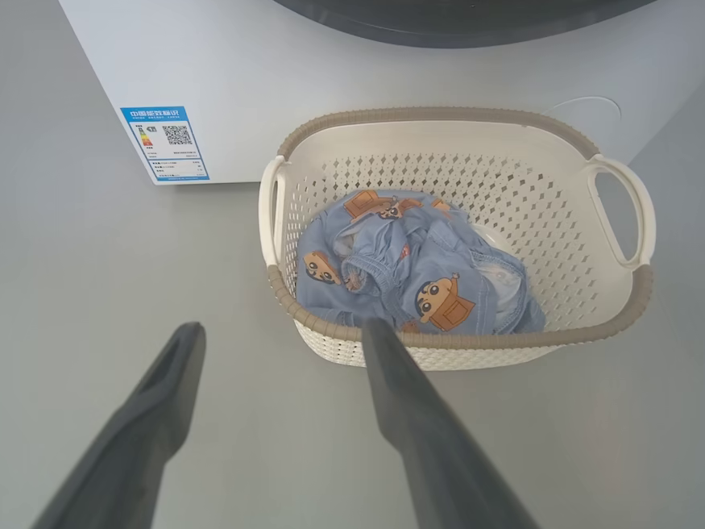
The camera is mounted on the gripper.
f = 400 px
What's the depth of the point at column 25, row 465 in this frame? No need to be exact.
Approximately 32 centimetres
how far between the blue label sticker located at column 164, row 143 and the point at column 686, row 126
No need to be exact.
Approximately 70 centimetres
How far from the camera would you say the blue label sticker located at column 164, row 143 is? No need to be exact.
Approximately 40 centimetres
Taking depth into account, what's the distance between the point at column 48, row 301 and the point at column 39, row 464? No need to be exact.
Approximately 17 centimetres
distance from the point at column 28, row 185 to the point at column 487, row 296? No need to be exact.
Approximately 57 centimetres
